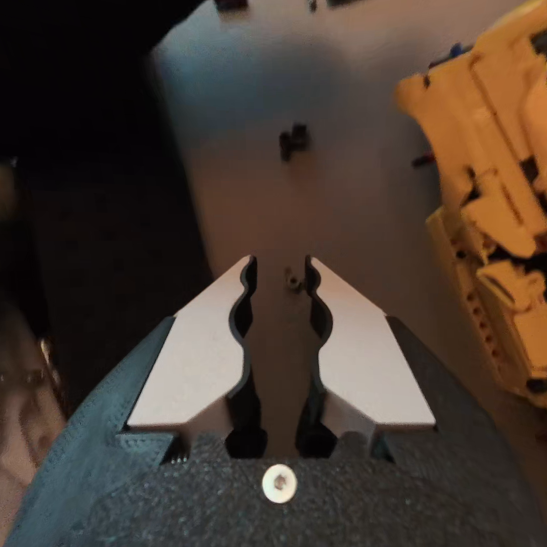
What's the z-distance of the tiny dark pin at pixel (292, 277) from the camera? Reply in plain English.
The tiny dark pin at pixel (292, 277) is at a depth of 6.8 inches.

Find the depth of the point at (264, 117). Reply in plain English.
The camera is separated from the point at (264, 117) by 7.6 inches.

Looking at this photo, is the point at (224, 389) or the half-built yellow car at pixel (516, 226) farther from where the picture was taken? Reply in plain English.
Of the point at (224, 389) and the half-built yellow car at pixel (516, 226), the one with the larger depth is the half-built yellow car at pixel (516, 226).

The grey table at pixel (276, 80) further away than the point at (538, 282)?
Yes.

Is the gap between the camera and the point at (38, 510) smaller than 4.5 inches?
Yes.

